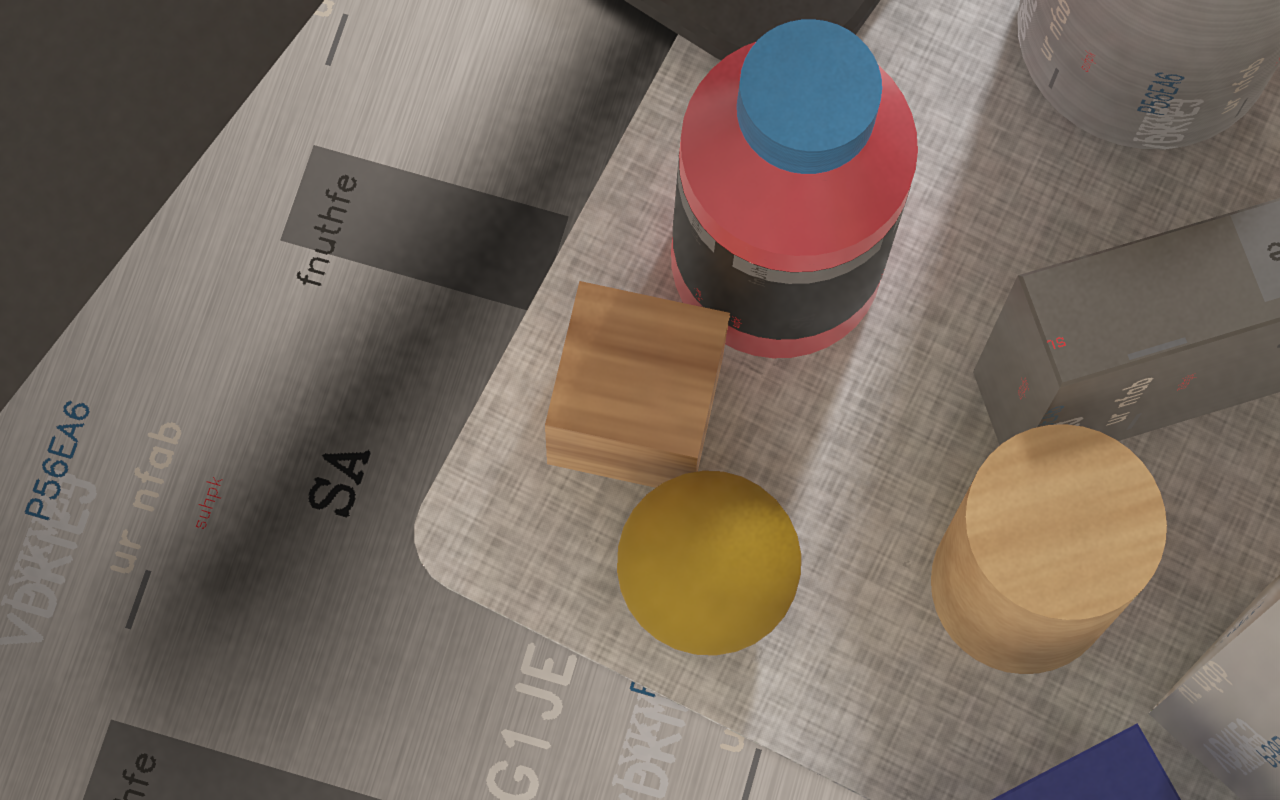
(1) What distance is the surface at column 838, row 388 from the camera at?
Solution: The distance between the camera and the surface at column 838, row 388 comes out to 65.1 cm.
(2) Using depth, how far is the ball at column 709, row 563 from the block at column 634, row 386?
Solution: The direct distance between the ball at column 709, row 563 and the block at column 634, row 386 works out to 4.8 cm.
(3) What's the distance from my viewpoint to the block at column 634, row 386?
Solution: From where the picture was taken, the block at column 634, row 386 is about 61.5 cm away.
(4) Checking: how far is the surface at column 1205, row 672 from the cylinder at column 1047, row 548?
Solution: From the surface at column 1205, row 672 to the cylinder at column 1047, row 548 it is 4.3 cm.
(5) Find the depth of the bottle at column 791, row 188.
Solution: The photo places the bottle at column 791, row 188 at a depth of 57.1 cm.
